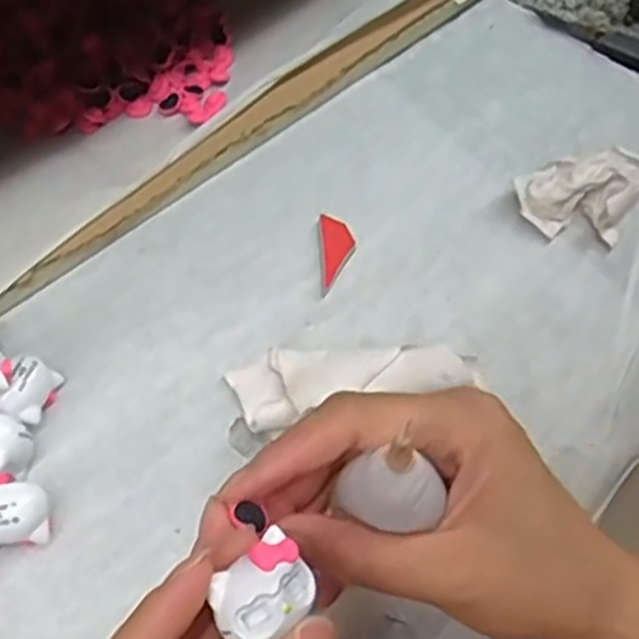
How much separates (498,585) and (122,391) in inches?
6.52

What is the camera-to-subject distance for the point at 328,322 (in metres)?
0.350

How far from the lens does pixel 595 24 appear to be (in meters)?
0.479

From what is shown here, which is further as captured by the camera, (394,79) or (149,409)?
(394,79)

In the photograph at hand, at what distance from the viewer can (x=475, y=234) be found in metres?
0.382

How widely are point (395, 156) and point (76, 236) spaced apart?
15.8 cm

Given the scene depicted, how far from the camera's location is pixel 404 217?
38.7 cm

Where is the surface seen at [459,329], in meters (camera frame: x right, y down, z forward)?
(0.060, 0.004, 0.359)

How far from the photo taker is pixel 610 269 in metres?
0.388

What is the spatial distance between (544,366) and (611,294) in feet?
0.174

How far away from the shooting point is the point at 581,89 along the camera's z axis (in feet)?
1.473

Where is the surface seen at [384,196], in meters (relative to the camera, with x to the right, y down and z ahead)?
(0.030, -0.058, 0.391)

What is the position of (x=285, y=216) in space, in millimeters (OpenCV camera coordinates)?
(-16, -47, 378)

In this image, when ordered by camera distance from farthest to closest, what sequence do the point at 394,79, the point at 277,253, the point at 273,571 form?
the point at 394,79 > the point at 277,253 > the point at 273,571

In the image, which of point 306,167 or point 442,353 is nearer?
point 442,353

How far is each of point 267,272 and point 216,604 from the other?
0.184m

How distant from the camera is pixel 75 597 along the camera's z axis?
0.937 feet

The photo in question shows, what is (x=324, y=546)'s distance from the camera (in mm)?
228

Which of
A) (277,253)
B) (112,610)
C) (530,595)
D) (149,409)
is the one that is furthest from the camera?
(277,253)

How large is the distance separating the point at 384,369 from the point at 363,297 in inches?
1.66

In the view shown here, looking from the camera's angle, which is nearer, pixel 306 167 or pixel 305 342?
pixel 305 342

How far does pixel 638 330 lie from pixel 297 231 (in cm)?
15.7

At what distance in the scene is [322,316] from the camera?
0.351 meters
